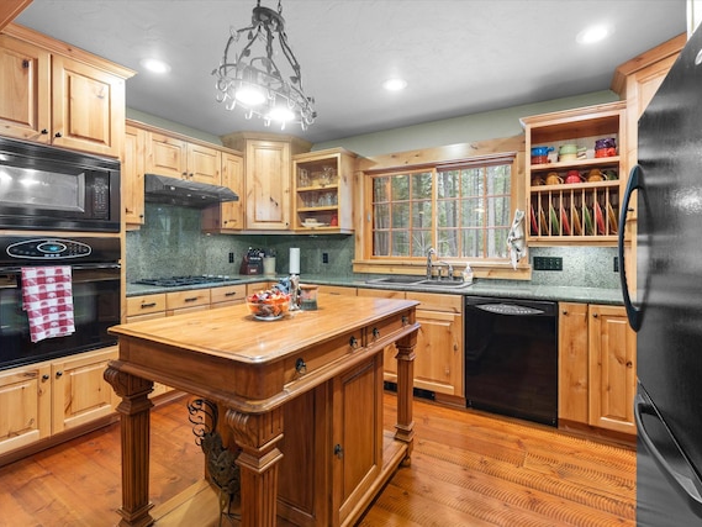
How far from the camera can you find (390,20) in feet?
6.59

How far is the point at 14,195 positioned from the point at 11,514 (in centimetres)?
159

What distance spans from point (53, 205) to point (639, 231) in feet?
9.35

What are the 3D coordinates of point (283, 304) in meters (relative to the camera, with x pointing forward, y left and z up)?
(1.58, 0.29, -0.18)

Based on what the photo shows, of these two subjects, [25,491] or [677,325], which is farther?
[25,491]

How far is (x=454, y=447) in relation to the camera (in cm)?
228

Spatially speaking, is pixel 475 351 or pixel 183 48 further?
pixel 475 351

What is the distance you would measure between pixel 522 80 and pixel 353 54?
1.31 metres

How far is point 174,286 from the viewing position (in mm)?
2950

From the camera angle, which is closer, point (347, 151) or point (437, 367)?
point (437, 367)

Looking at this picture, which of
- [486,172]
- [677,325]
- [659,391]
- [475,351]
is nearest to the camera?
[677,325]

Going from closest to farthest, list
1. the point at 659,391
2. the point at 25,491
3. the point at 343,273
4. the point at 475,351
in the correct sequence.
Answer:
the point at 659,391, the point at 25,491, the point at 475,351, the point at 343,273

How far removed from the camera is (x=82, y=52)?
2.23 m

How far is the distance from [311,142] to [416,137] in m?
1.31

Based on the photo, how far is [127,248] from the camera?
3227mm

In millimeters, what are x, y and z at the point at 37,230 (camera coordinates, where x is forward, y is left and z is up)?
(2079, 1788, 189)

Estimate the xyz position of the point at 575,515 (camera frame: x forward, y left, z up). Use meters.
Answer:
(1.69, -1.04, -1.17)

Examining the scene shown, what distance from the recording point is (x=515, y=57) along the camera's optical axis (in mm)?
2393

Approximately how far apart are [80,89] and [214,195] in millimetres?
1205

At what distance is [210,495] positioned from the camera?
5.53 ft

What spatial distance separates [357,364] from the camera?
1.60 m

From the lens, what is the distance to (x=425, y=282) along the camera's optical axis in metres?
3.46

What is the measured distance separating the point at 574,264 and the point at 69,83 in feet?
12.4
